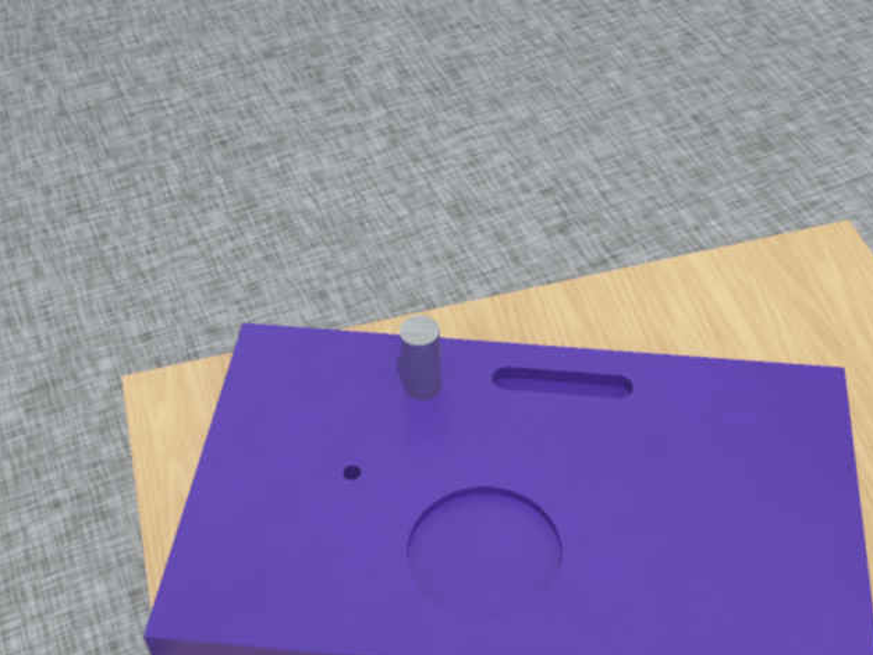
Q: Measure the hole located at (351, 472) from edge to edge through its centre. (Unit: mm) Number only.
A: 6
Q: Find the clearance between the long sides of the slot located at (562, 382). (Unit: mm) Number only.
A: 10
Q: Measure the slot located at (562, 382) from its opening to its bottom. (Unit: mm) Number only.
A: 6
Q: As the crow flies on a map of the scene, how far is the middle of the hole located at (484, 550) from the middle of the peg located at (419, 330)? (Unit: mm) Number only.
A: 67
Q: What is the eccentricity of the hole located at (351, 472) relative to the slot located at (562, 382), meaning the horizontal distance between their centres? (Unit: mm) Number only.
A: 77
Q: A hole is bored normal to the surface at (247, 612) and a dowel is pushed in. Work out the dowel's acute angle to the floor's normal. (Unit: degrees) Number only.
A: 0
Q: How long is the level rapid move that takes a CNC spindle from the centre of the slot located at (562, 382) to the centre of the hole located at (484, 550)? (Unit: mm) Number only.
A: 70
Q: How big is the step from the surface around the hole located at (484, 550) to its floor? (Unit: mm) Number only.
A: 4
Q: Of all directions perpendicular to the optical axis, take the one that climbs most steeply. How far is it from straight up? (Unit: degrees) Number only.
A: 48
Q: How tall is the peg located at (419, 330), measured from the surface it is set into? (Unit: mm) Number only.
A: 28
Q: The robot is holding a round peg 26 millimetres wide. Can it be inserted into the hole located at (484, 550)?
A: yes
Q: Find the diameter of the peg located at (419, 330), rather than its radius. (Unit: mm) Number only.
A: 13
